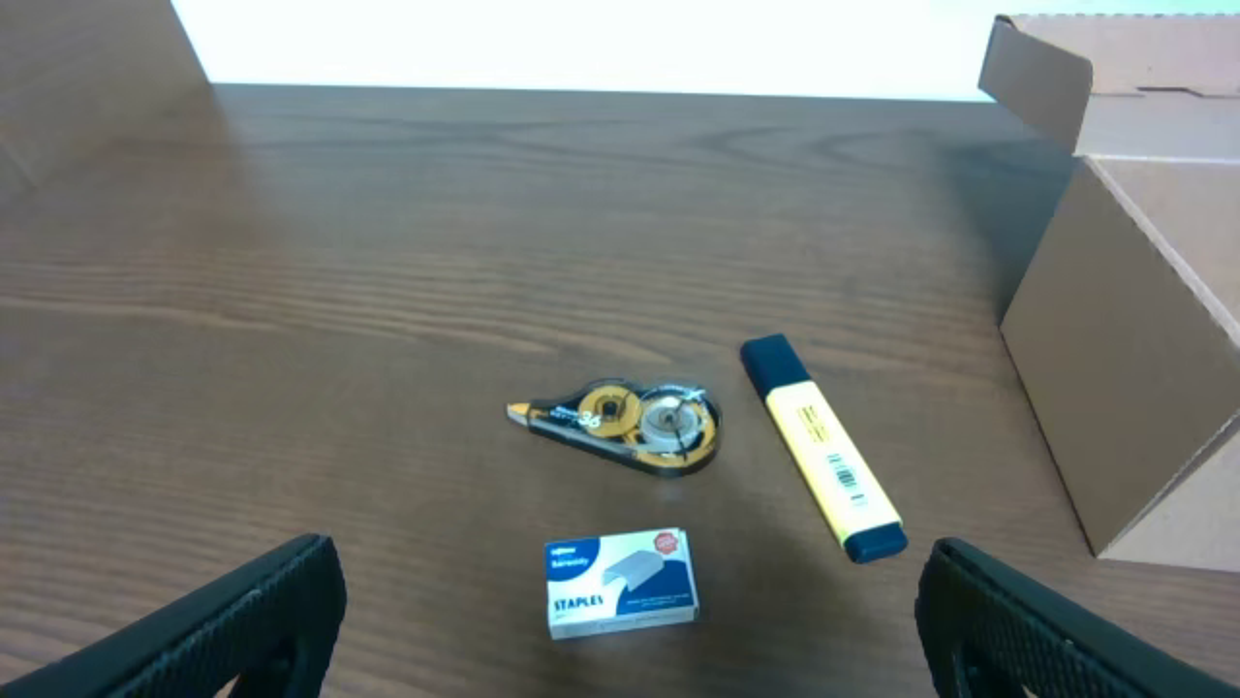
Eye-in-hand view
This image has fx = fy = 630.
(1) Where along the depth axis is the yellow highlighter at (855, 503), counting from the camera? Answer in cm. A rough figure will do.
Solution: 24 cm
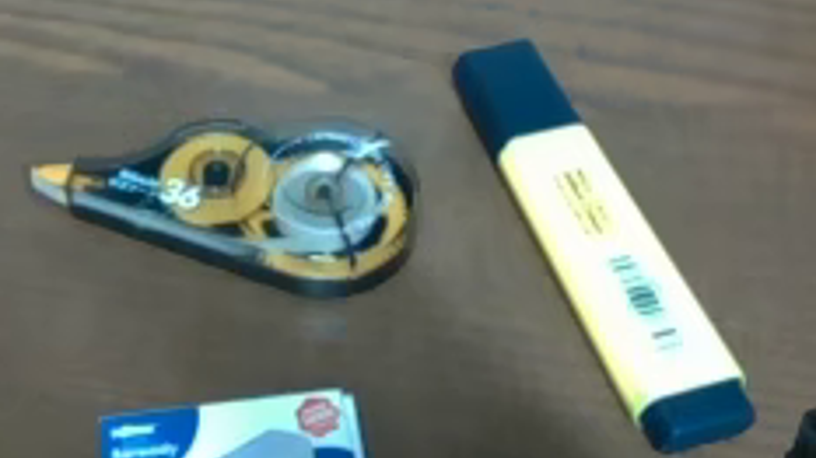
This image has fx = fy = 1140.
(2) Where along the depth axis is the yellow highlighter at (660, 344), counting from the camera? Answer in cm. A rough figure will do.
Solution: 24 cm
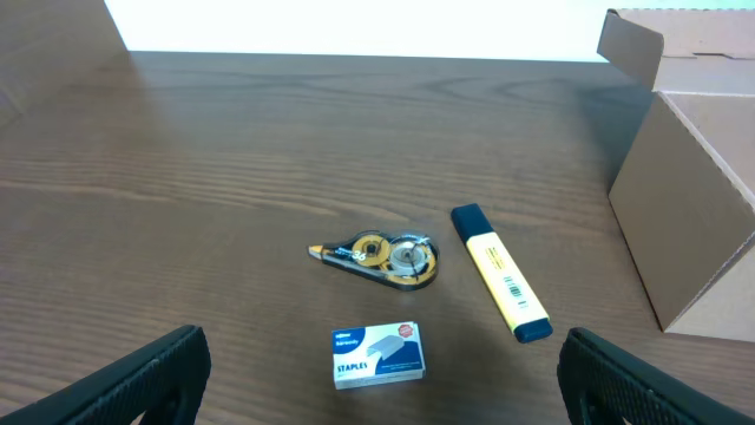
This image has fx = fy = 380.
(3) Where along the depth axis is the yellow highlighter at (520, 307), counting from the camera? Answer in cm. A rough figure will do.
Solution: 24 cm
